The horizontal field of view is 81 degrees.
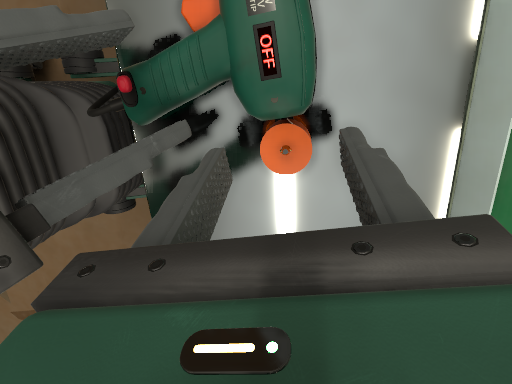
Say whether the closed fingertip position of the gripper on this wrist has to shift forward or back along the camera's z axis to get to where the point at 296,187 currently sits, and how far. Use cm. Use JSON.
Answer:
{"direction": "forward", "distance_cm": 6.3}

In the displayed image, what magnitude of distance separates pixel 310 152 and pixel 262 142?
0.034m

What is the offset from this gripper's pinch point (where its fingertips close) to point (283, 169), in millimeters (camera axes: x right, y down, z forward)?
(3, 6, 27)

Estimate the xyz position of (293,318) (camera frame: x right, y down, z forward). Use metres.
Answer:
(0.007, 0.023, 0.053)

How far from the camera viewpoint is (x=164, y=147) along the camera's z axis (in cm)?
17.7

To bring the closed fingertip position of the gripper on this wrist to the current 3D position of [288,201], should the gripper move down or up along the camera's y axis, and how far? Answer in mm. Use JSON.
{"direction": "down", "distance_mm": 30}

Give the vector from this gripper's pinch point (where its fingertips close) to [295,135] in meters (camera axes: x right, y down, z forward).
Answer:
(0.010, -0.016, 0.017)

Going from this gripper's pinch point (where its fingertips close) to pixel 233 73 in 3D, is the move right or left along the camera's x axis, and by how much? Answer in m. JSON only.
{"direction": "left", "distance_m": 0.031}

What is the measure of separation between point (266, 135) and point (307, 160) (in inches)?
1.30

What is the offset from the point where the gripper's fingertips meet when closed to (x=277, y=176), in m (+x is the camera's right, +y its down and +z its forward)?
(0.001, 0.009, 0.061)

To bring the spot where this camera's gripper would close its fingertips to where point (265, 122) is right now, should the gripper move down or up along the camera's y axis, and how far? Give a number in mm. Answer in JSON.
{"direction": "up", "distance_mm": 32}

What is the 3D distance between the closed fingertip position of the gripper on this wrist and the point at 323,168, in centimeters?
6.7

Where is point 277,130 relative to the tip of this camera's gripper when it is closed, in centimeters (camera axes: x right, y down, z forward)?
(-0.2, -1.9, 1.7)

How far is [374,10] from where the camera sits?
0.644ft

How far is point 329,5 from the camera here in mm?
198

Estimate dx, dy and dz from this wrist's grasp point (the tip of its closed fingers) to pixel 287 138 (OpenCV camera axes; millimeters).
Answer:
(5, -14, 18)

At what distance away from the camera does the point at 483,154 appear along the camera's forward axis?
0.689ft

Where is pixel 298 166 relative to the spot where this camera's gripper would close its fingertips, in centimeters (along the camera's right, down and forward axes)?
(1.3, 0.4, 2.4)

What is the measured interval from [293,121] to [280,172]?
1.55 inches

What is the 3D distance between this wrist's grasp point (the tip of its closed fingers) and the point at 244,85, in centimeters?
5.0
